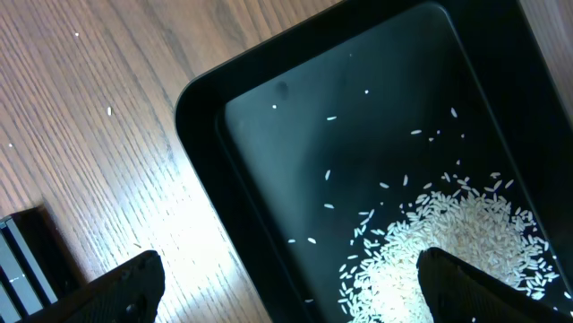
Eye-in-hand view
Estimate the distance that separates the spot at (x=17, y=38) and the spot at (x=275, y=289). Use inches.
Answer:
9.7 in
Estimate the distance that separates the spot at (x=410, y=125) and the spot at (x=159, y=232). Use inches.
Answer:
7.4 in
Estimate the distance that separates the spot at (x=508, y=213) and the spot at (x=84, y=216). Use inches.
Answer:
11.6 in
